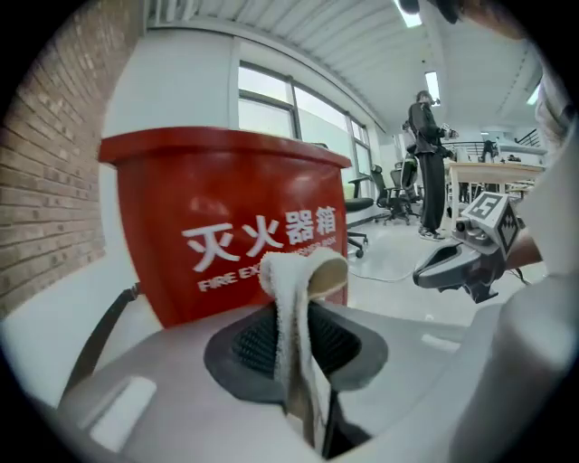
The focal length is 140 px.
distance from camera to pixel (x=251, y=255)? approximately 14.8 cm
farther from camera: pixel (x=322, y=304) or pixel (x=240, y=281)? pixel (x=240, y=281)
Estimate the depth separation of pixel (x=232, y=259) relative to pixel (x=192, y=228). approximately 2.5 cm
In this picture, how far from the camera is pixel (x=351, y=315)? approximately 7.0 cm
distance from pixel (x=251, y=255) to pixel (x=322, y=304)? approximately 9.2 cm
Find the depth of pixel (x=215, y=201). approximately 12.0 cm
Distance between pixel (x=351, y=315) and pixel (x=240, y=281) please approximately 11.7 cm
